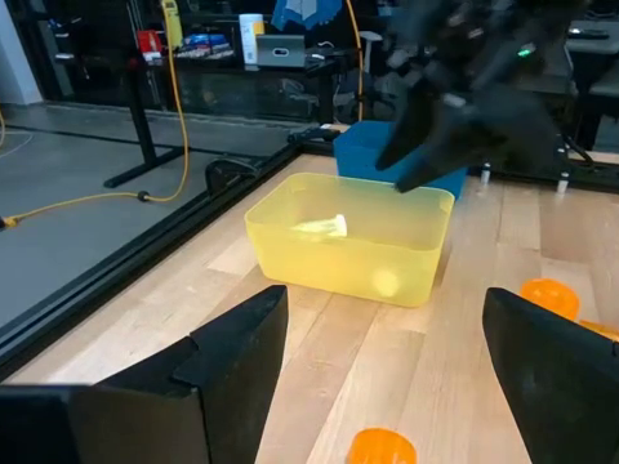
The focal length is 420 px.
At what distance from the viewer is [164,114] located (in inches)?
161.67

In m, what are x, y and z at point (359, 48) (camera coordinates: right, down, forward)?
(0.300, -1.095, 2.470)

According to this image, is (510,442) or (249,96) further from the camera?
(249,96)

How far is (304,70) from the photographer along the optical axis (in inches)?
81.04

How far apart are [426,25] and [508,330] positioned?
0.879ft

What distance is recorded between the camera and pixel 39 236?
2328 millimetres

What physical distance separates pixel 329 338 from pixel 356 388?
0.193 ft

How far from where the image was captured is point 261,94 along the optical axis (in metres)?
3.558

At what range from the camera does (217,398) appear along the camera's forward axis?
0.221 feet

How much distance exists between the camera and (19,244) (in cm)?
227.0

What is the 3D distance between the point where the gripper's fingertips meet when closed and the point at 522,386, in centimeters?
3.7

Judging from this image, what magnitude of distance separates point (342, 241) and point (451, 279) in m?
0.137

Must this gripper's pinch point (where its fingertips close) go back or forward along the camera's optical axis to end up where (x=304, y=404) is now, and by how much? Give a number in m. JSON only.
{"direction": "forward", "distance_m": 0.201}

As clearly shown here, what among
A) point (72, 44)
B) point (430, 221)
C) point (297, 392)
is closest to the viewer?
point (297, 392)

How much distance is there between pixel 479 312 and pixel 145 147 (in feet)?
10.315

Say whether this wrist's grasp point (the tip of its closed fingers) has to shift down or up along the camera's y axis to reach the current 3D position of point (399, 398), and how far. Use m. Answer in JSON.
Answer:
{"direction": "down", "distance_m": 0.105}

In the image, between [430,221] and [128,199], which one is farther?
[128,199]

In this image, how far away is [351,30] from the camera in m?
2.684

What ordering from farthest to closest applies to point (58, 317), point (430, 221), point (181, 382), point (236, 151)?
point (236, 151), point (430, 221), point (58, 317), point (181, 382)

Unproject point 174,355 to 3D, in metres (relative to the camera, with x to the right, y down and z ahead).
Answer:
(-0.022, 0.020, 0.071)

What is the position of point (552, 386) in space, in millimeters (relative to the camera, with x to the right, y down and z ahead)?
(44, 28, 70)

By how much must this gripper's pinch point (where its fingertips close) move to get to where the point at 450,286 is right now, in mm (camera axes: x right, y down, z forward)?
(124, 36, 309)

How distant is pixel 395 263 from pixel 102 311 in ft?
0.926

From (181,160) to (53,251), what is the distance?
1.303 meters

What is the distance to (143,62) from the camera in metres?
2.383

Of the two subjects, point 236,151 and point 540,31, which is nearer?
point 540,31

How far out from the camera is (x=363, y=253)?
0.374 m
